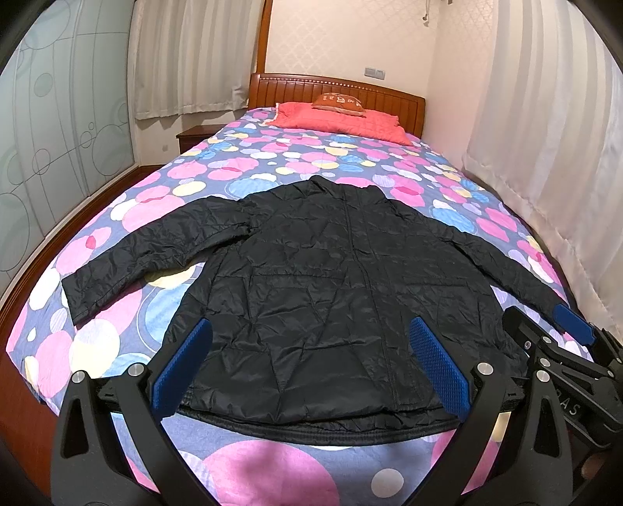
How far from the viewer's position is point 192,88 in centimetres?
146.7

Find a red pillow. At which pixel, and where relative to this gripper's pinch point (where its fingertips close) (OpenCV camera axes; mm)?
(343, 119), offset (204, -888, 1238)

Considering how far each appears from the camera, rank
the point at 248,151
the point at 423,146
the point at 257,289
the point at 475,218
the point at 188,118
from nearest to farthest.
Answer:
the point at 257,289 < the point at 475,218 < the point at 248,151 < the point at 423,146 < the point at 188,118

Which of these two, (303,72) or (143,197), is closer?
(143,197)

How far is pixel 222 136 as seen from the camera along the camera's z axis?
3.570 ft

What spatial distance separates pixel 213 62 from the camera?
4.493 ft

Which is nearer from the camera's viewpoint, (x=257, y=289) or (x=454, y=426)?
(x=454, y=426)

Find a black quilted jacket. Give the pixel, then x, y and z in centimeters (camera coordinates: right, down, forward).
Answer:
(331, 280), at (2.9, 4.2, 35.1)

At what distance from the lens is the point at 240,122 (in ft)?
4.499

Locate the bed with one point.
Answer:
(273, 467)

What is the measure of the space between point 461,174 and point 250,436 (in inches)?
54.42

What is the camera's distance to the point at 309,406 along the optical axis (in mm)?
192

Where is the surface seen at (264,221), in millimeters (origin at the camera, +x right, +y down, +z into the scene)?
(-93, -60, 467)

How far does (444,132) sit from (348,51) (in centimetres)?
99.2

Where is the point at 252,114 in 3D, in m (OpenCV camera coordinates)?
(-0.444, -1.029, 1.551)

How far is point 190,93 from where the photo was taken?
4.892 ft

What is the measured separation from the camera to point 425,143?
5.254 ft

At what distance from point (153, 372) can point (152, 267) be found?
34.3 cm

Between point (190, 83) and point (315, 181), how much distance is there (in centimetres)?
176.9

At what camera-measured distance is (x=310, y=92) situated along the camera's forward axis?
5.226ft
